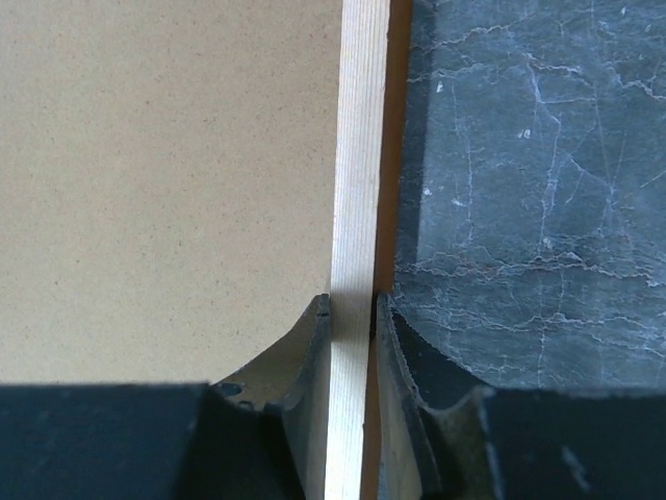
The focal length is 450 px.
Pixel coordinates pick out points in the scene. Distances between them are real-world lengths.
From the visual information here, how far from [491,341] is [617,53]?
0.302ft

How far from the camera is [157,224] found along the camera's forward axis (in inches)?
7.45

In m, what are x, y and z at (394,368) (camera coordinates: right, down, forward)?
(0.012, 0.023, 0.086)

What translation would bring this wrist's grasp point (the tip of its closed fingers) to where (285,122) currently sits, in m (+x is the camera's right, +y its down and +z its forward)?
(-0.024, -0.063, 0.011)

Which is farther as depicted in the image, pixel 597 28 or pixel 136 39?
pixel 136 39

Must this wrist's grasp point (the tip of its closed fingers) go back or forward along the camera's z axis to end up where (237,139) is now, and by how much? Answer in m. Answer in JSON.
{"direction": "forward", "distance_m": 0.020}

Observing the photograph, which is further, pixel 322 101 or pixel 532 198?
pixel 322 101

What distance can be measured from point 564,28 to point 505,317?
87 mm

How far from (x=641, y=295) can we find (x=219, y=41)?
0.538 feet

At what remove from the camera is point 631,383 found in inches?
5.09

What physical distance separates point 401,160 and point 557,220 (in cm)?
5.3

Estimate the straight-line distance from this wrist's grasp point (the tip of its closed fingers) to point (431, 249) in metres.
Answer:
0.031

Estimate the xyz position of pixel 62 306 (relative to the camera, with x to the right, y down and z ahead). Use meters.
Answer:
(-0.128, 0.027, 0.219)

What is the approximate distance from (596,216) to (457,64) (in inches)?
2.45

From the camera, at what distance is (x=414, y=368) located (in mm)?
84

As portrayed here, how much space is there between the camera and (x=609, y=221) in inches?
4.94

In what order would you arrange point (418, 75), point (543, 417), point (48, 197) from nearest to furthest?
point (543, 417) < point (418, 75) < point (48, 197)

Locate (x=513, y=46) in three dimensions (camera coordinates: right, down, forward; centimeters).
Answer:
(5.3, -6.0, 12.9)

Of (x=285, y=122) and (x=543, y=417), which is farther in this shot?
(x=285, y=122)

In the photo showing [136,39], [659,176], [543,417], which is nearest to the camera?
[543,417]

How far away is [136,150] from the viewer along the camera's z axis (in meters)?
0.188

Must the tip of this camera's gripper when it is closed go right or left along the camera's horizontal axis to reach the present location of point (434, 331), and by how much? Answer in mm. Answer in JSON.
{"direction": "right", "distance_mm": 28}

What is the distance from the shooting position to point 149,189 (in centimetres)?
18.8

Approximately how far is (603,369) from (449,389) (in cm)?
8.8

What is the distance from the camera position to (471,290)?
0.146 metres

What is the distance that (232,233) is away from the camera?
176mm

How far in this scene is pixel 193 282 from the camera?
187 mm
